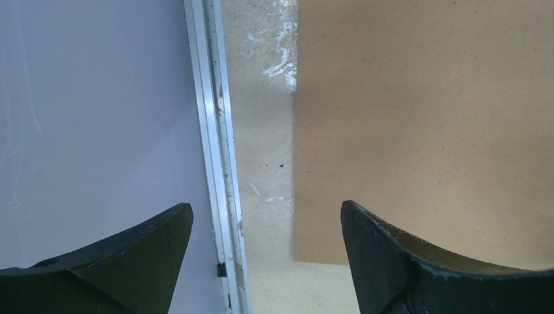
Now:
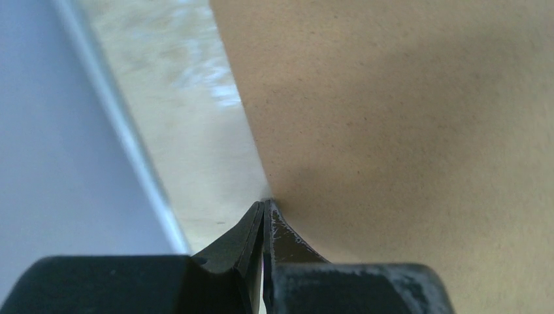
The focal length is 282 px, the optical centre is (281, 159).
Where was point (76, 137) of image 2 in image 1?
[188, 90]
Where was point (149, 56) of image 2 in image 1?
[266, 54]
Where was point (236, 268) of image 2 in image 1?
on the gripper
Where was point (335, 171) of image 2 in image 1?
[355, 144]
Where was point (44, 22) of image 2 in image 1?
[202, 17]
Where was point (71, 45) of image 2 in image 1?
[215, 35]
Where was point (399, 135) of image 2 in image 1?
[394, 130]
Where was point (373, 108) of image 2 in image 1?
[384, 113]
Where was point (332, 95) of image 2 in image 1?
[365, 101]
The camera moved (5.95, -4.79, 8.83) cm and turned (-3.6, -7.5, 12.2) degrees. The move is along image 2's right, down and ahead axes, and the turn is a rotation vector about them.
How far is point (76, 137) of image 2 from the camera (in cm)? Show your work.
Match in image 1: (188, 90)
Lens distortion: small
With the camera's turn undone = (188, 90) rotated by (3.6, 7.5, -12.2) degrees = (212, 91)
Shift in x = 212 - 76 = 136 px
Pixels from centre = 212 - 281 = -69 px
Depth = (focal length · move right - pixels from centre · move ahead) / shift = (282 · 5.95 - (-69) · 8.83) / 136 = (1677.9 - (-609.27)) / 136 = 2287.17 / 136 = 16.8 cm
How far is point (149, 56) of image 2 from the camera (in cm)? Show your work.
Match in image 1: (266, 54)
Lens distortion: small
With the camera's turn undone = (266, 54) rotated by (3.6, 7.5, -12.2) degrees = (279, 36)
Shift in x = 279 - 149 = 130 px
Pixels from centre = 279 - 281 = -2 px
Depth = (focal length · move right - pixels from centre · move ahead) / shift = (282 · 5.95 - (-2) · 8.83) / 130 = (1677.9 - (-17.66)) / 130 = 1695.56 / 130 = 13.0 cm
